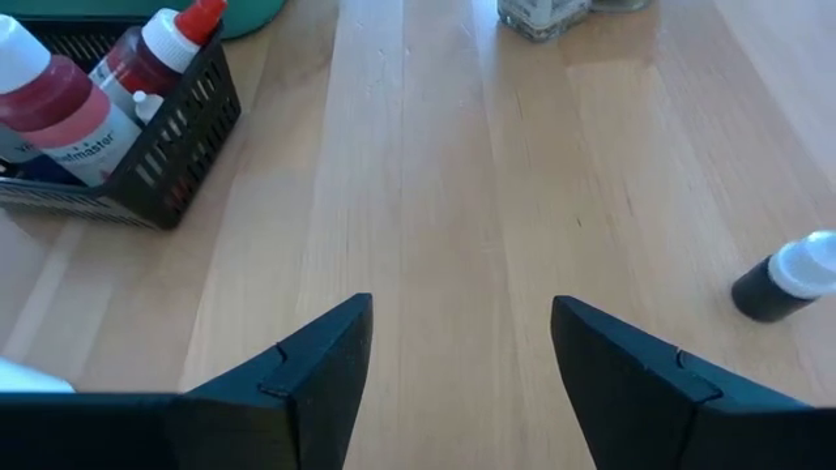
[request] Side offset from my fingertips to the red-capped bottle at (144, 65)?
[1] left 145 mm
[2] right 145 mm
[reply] [1]
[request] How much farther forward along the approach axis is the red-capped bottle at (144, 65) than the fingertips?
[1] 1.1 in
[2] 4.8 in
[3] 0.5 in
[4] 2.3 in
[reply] [2]
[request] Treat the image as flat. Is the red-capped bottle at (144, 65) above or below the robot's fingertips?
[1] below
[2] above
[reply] [2]
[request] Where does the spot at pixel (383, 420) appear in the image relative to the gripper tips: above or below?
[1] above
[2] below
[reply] [2]
